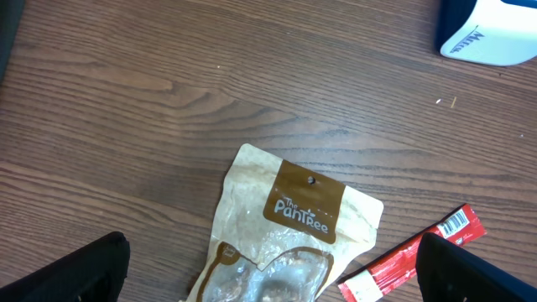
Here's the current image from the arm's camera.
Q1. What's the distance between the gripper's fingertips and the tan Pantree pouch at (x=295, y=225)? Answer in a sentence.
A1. The distance separating the tan Pantree pouch at (x=295, y=225) from the fingertips is 0.16 m.

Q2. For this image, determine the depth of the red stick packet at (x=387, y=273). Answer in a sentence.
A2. In this image, the depth of the red stick packet at (x=387, y=273) is roughly 0.27 m.

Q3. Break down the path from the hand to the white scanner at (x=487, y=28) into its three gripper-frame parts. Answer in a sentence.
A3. Getting the fingertips onto the white scanner at (x=487, y=28) requires moving 0.20 m to the right, 0.07 m up and 0.20 m forward.

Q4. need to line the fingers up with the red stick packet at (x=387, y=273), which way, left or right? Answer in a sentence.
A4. To reach the red stick packet at (x=387, y=273), the hand has to go right.

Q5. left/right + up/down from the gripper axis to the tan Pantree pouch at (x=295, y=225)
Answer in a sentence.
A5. The sideways and vertical offset from the gripper's axis to the tan Pantree pouch at (x=295, y=225) is 0.02 m to the right and 0.09 m down.

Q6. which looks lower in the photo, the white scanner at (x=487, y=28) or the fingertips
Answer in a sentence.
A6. The fingertips are lower in the photo.

